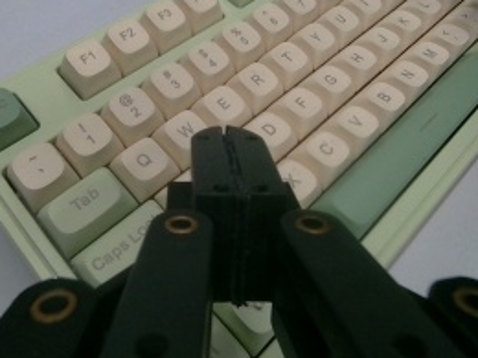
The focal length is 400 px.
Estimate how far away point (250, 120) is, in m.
0.15
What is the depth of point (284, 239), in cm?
6.8
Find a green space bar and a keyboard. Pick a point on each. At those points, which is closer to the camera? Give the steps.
Green space bar: at (370, 186), depth ≈ 13.7 cm
Keyboard: at (346, 44), depth ≈ 17.9 cm
Compare the depths: 13.7 < 17.9
Closer: green space bar
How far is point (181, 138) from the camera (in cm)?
14.0
